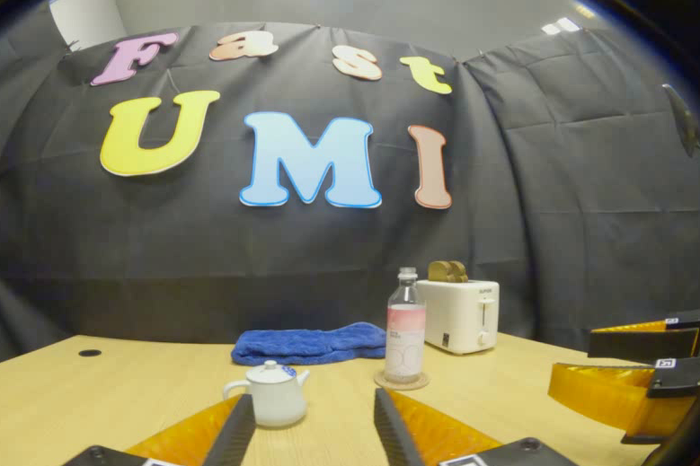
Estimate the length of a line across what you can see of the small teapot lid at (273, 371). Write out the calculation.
Physical size ≈ 6.2 cm
Endpoints: (246, 371), (296, 371)
Size in the image = 296 − 246 = 50 px
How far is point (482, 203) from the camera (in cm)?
80.6
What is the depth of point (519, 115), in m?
0.672
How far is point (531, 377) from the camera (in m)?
0.366
